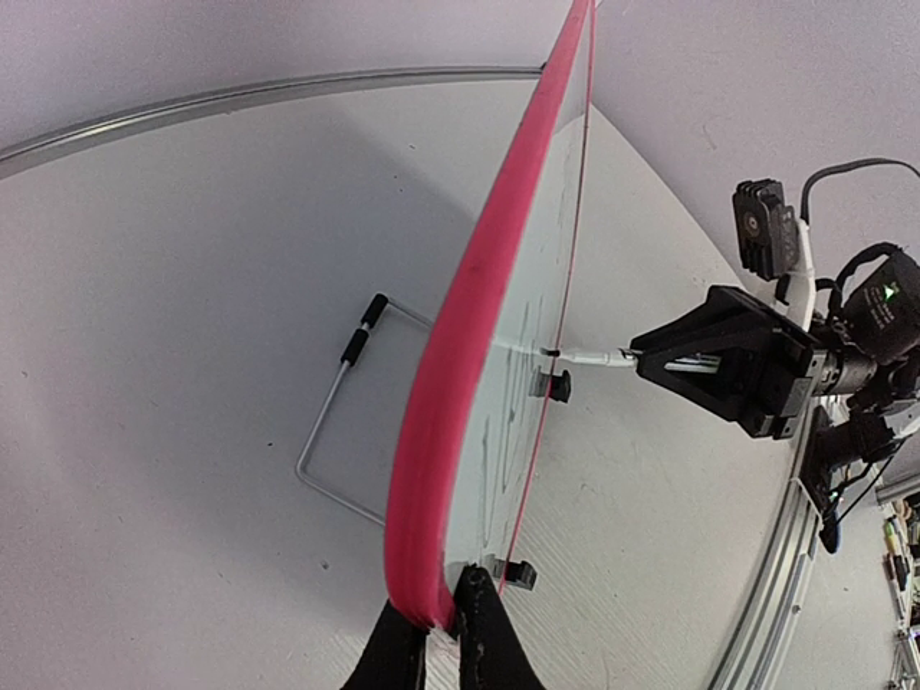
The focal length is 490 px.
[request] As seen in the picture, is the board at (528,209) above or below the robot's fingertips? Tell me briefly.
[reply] In the picture, the board at (528,209) is above the robot's fingertips.
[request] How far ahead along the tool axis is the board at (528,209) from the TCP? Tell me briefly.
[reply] Still 0.8 cm.
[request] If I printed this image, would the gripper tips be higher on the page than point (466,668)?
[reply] Yes.
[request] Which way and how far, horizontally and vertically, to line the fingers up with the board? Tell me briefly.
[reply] About 1.1 cm to the right and 7.4 cm up.
